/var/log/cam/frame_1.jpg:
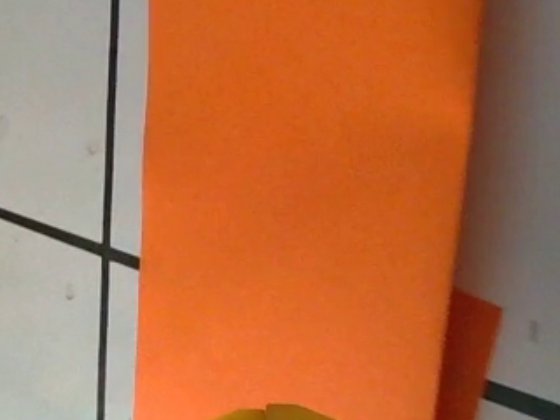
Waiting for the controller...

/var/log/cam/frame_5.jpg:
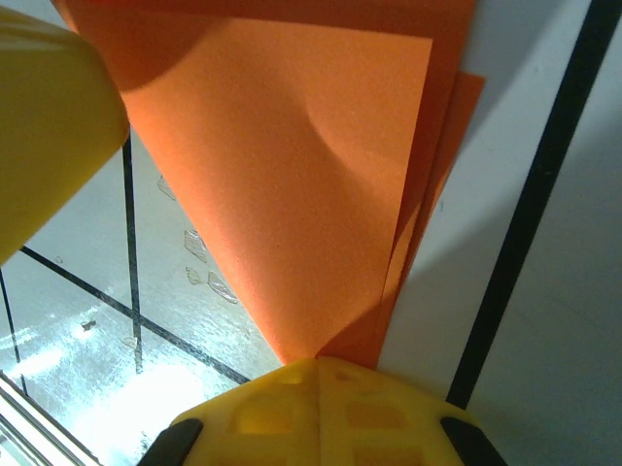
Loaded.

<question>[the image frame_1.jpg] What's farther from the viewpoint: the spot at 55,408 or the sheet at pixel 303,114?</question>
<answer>That would be the spot at 55,408.</answer>
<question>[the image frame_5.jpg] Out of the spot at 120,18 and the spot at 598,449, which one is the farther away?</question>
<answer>The spot at 120,18 sits farther back.</answer>
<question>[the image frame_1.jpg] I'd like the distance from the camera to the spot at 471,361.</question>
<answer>It's 131 mm away.</answer>
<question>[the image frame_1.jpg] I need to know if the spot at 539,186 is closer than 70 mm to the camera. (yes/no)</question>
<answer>no</answer>
